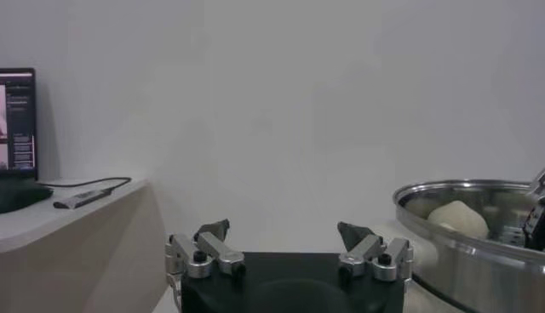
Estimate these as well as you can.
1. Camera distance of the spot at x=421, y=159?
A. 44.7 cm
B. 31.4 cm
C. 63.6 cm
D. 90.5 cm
C
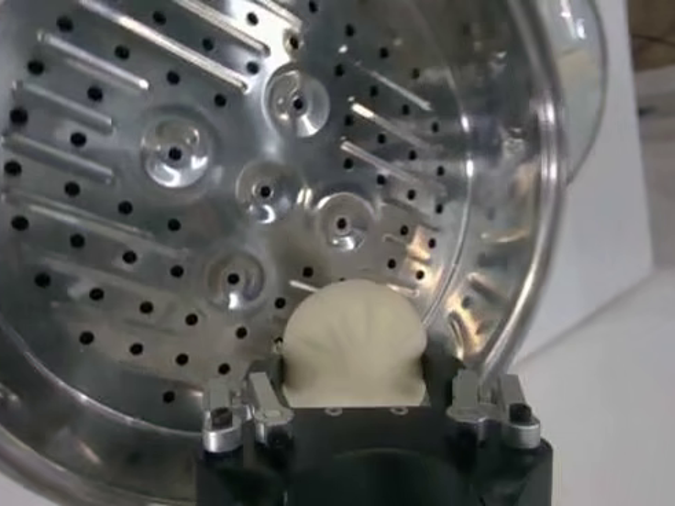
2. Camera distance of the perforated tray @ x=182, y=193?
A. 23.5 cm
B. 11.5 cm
A
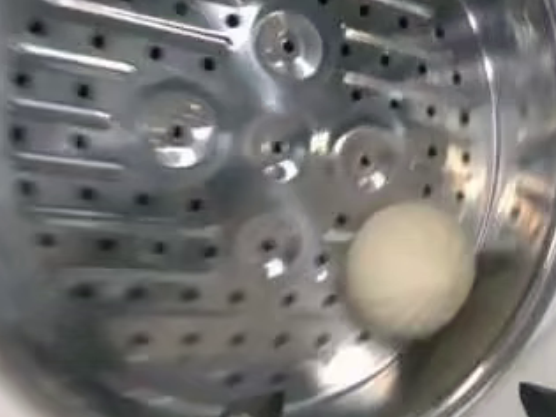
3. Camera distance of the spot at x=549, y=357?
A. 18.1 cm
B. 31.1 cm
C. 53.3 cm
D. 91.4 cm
C
